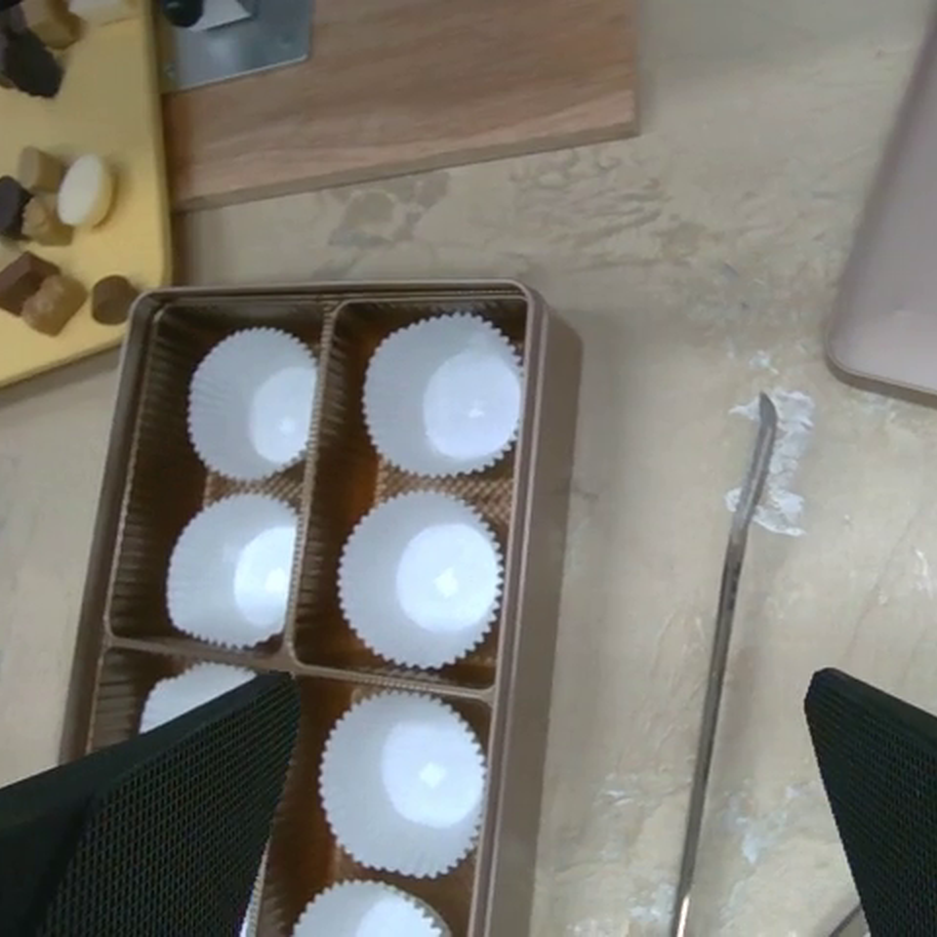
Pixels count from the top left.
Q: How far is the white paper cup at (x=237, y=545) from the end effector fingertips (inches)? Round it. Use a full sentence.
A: The straight-line distance between the gripper tips and the white paper cup at (x=237, y=545) is 11 inches.
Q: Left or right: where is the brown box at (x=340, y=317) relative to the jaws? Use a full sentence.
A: To grasp the brown box at (x=340, y=317), the jaws have to slide left.
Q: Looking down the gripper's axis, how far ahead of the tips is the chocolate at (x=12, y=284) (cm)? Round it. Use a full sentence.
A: In the pointing direction, the distance still to close between the jaws and the chocolate at (x=12, y=284) is 32 centimetres.
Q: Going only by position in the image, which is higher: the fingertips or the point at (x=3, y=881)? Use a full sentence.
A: In the image, the fingertips appear higher than the point at (x=3, y=881).
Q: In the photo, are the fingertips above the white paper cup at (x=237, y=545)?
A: No.
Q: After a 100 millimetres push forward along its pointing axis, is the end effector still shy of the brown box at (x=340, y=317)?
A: Yes.
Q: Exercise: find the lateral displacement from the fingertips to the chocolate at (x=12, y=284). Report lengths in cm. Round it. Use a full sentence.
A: The left-right offset of the chocolate at (x=12, y=284) with respect to the end effector is 28 centimetres to the left.
